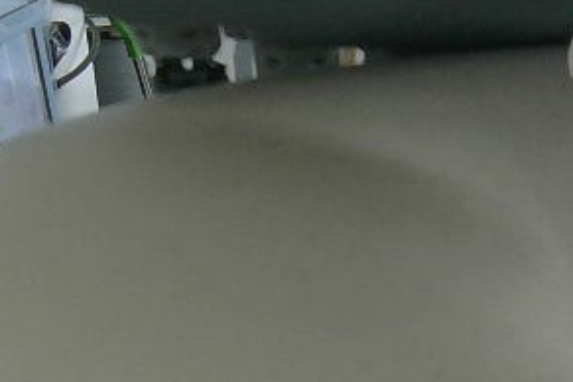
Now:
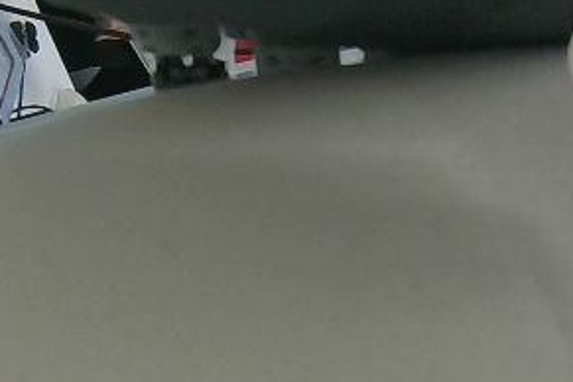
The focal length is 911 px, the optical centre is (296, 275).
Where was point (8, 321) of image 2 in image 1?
moved
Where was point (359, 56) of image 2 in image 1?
moved
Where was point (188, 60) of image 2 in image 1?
on the gripper
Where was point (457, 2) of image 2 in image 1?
on the gripper
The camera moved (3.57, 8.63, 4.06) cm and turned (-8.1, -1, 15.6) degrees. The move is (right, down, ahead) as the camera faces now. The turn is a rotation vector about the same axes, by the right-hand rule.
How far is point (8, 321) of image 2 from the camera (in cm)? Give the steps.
Match in image 1: it moved, so can't triangulate
Depth by eye ≈ 11.8 cm
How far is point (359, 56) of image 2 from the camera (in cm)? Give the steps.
Match in image 1: it moved, so can't triangulate
Depth by eye ≈ 11.5 cm
